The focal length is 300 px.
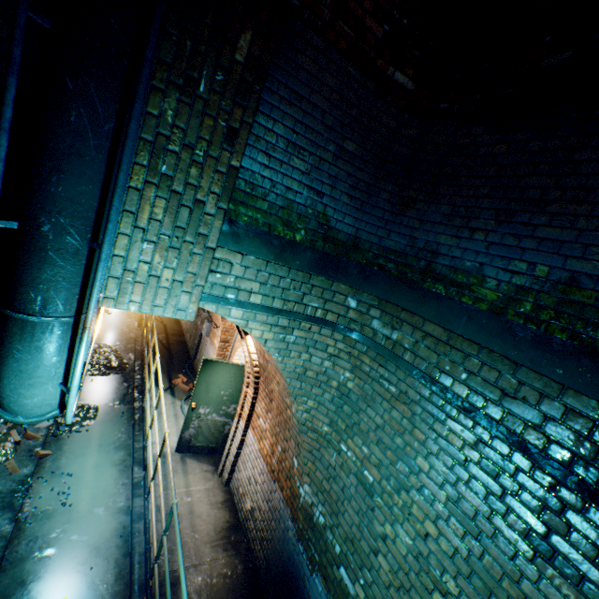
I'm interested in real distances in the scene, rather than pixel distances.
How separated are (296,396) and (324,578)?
1953mm

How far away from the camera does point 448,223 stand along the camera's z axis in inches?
113

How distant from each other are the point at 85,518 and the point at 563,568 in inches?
264

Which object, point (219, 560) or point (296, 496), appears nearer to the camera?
point (296, 496)

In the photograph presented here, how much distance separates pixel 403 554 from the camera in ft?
8.57

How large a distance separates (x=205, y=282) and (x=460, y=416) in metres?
2.43

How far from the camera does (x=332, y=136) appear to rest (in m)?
2.85

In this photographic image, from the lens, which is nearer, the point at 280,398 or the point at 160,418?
the point at 280,398

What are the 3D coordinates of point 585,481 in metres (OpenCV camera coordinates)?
(1.69, 1.08, 1.77)

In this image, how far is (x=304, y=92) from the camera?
2604mm

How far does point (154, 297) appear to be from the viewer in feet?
8.23

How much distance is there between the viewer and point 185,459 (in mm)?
5914

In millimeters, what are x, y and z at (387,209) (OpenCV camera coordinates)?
(954, -974, 3230)

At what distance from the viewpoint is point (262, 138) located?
8.47ft

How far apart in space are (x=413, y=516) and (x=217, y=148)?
3.49 meters

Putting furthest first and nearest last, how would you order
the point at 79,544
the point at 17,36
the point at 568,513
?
the point at 79,544 → the point at 568,513 → the point at 17,36

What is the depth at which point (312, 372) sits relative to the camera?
3621 mm

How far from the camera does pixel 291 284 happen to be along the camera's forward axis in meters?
3.20

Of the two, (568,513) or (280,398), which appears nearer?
(568,513)

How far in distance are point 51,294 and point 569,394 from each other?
3.26 meters

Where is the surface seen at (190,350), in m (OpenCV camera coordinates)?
(-3.67, 1.72, 10.09)

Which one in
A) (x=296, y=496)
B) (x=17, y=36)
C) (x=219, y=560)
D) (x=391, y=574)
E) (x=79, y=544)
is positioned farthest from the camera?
(x=79, y=544)

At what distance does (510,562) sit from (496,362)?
4.30ft
